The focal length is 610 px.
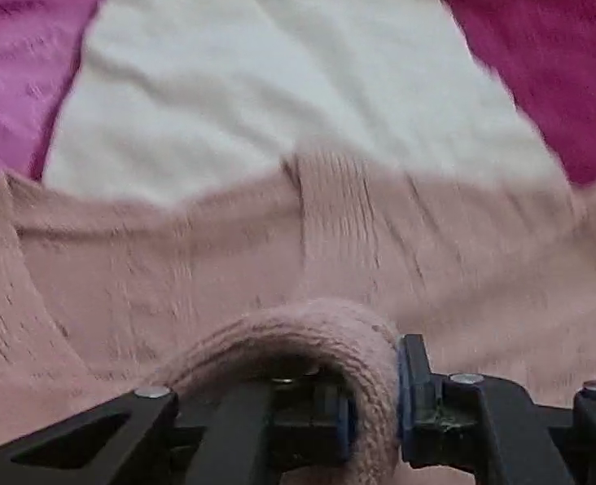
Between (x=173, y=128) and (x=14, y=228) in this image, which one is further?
(x=173, y=128)

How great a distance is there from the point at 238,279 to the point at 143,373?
0.178ft

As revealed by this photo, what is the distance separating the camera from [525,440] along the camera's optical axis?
7.9 cm

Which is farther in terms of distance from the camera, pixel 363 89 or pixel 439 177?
pixel 363 89

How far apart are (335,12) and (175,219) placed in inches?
9.04

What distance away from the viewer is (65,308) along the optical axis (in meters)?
0.223

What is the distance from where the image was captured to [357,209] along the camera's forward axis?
0.858ft

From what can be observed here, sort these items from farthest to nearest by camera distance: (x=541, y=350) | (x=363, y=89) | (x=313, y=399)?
(x=363, y=89)
(x=541, y=350)
(x=313, y=399)

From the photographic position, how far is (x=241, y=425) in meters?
0.088

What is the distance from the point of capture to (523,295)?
0.763 feet

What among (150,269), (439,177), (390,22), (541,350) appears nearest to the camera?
(541,350)

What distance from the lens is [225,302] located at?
0.229 m

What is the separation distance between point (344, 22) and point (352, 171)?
17.2cm

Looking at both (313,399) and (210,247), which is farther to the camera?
(210,247)

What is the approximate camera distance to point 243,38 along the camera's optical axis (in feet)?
1.251

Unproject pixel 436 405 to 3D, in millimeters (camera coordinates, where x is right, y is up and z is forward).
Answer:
(24, -29, 104)

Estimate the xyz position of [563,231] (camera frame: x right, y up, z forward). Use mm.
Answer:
(118, 4, 254)

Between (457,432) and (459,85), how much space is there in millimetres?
301

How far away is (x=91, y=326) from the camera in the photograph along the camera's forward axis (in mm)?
218

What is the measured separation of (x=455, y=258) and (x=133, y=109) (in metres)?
0.189

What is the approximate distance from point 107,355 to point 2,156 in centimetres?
14.5

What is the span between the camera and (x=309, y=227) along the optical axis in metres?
0.253

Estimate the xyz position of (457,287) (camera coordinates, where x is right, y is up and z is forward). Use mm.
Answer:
(63, -18, 235)
